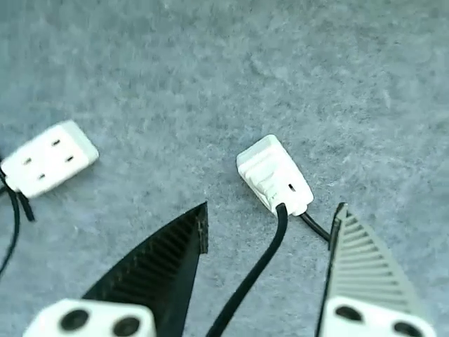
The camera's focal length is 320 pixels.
> For a 50mm opening, is the white socket block @ (276, 175) narrow enough? True or false?
True.
> The white socket block @ (276, 175) — real length? Answer in a sentence.
The longest measurement of the white socket block @ (276, 175) is around 53mm.
> Say the depth of the white socket block @ (276, 175). Answer in a sentence.
In camera coordinates, the white socket block @ (276, 175) has a depth of 190mm.
